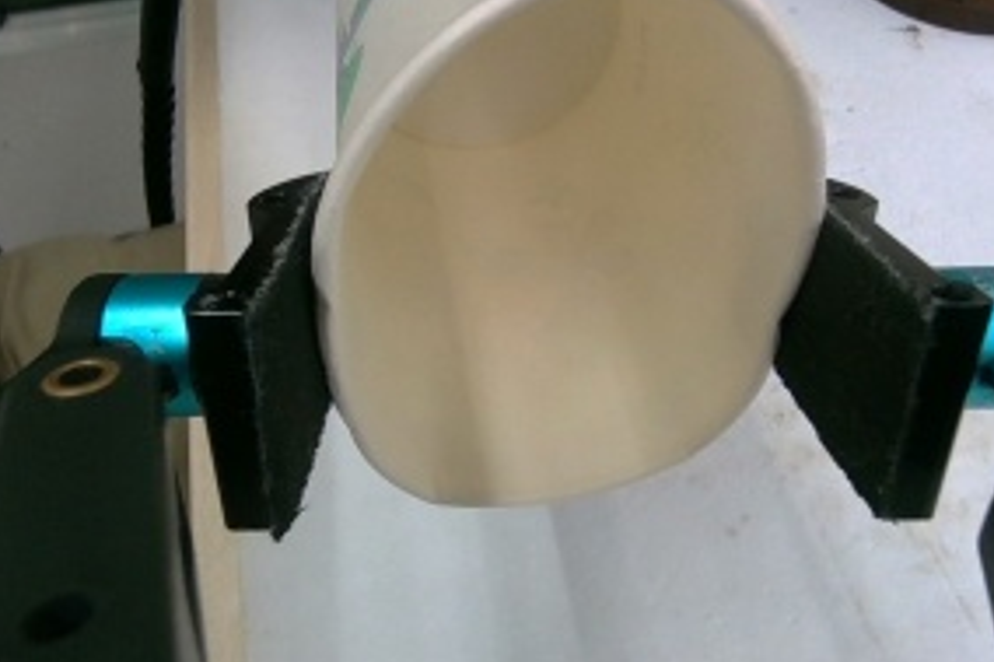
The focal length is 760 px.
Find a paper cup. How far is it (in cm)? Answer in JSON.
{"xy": [572, 208], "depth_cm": 12.7}
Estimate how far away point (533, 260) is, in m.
0.123
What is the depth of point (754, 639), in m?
0.173
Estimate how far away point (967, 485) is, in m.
0.189
